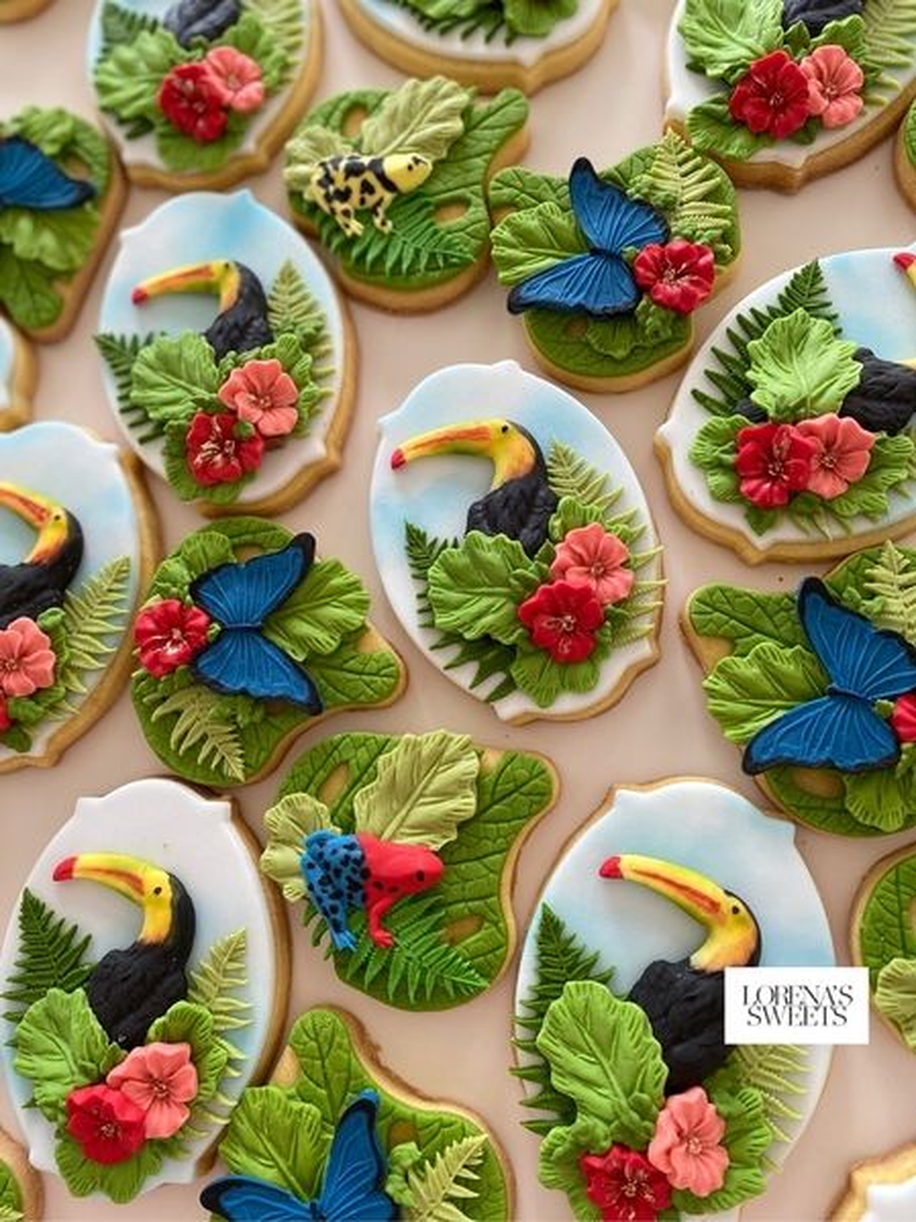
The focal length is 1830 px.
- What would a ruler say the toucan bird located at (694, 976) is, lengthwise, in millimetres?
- 48 mm
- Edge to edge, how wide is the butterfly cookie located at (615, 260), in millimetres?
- 62 mm
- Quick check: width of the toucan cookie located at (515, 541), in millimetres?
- 64 mm
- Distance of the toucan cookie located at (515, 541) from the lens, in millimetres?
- 428 mm
